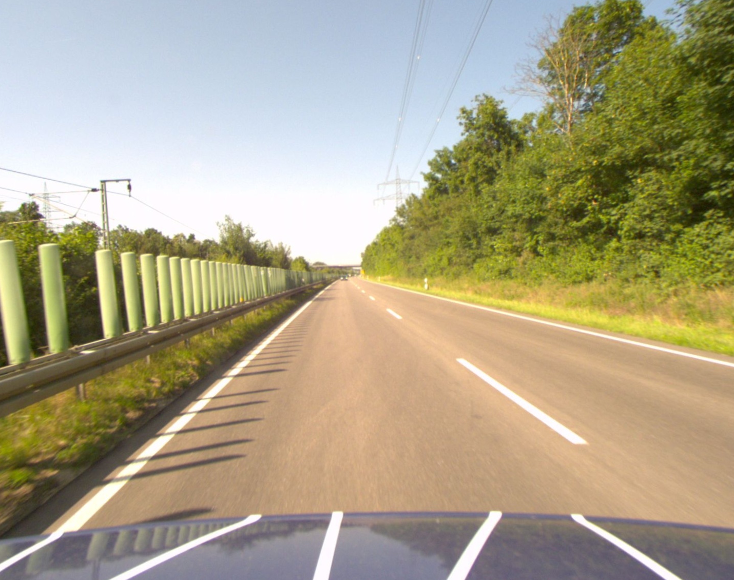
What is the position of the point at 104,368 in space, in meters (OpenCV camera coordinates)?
(-3.08, 0.91, 5.28)

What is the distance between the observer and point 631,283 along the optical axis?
17.0 m

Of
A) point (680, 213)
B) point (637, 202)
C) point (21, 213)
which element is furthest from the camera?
point (21, 213)

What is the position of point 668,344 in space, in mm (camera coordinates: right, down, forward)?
(5902, 1058, 9689)

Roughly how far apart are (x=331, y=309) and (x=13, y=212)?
192 feet

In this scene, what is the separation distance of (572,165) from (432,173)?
2467 centimetres

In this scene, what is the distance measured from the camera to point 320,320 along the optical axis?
1705 centimetres

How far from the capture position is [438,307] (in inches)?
818

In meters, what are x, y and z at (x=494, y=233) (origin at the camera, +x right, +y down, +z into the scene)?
(8.16, -3.71, 31.03)

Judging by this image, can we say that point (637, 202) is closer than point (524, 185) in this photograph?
Yes

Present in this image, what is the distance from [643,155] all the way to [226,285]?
13.6 metres

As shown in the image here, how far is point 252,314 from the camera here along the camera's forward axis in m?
14.6

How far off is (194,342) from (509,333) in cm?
772

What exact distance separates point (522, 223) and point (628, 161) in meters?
10.6

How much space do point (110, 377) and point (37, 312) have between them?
3.64 feet

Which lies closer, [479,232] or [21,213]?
[479,232]

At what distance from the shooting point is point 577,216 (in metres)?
21.9

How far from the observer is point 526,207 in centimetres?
2302

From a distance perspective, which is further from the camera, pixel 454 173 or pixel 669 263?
pixel 454 173

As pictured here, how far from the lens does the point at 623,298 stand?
16.4 metres

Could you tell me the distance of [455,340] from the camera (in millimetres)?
11211

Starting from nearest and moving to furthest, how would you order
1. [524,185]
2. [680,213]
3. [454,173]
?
[680,213] < [524,185] < [454,173]

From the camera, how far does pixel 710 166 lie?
14103mm
